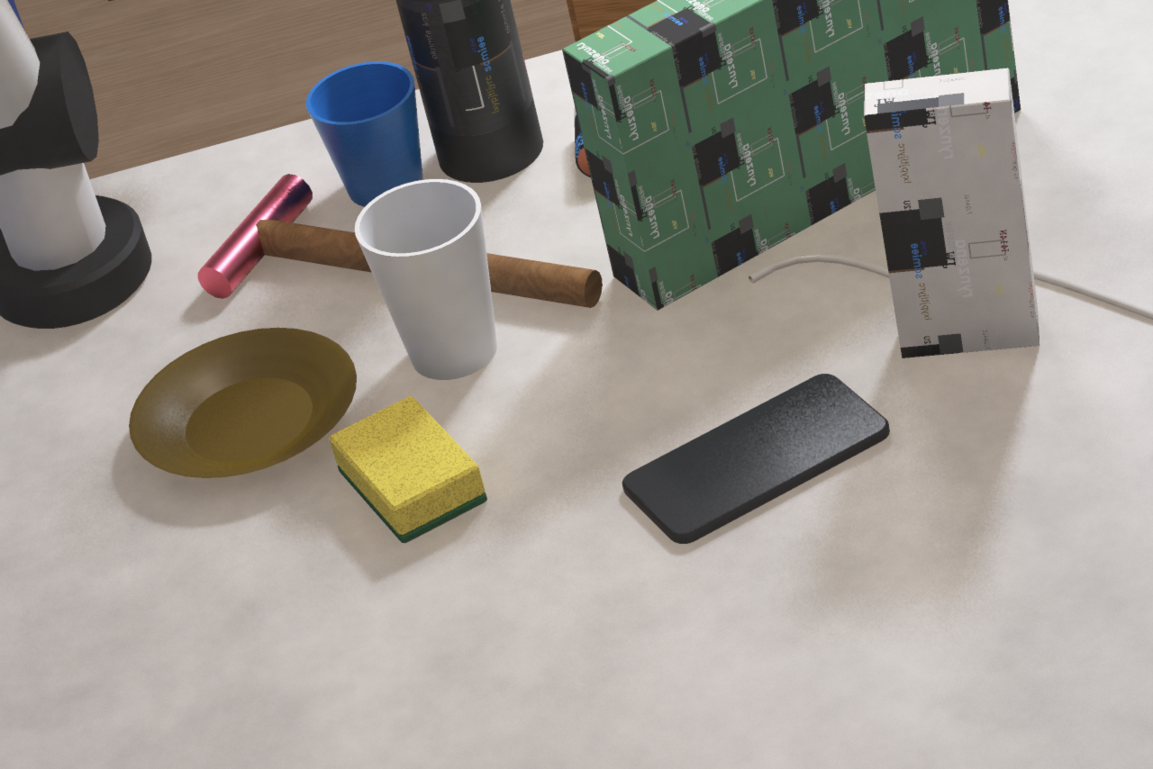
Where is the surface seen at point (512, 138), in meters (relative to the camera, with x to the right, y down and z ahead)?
(-0.044, -0.171, 2.114)

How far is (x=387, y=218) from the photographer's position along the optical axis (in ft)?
6.389

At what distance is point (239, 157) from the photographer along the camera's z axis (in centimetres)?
221.4

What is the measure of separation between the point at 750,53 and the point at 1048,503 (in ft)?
1.175

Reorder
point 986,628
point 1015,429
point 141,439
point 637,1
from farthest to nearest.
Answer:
point 637,1 > point 141,439 > point 1015,429 > point 986,628

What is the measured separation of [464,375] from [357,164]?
0.218 metres

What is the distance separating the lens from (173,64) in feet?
13.748

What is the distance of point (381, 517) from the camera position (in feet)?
6.096

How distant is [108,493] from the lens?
6.348 feet

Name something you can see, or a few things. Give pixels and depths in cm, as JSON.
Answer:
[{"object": "cup", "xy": [368, 127], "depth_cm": 207.5}]

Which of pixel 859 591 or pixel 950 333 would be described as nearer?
pixel 859 591

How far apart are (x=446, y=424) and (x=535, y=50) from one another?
7.111 feet

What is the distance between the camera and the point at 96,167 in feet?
13.193

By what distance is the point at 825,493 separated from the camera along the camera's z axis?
71.05 inches

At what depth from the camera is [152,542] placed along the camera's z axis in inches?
74.32

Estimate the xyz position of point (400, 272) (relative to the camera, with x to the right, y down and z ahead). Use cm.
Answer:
(-11.0, -7.0, 189.5)

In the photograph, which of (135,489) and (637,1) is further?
(637,1)

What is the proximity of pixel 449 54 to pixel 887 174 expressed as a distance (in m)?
0.389
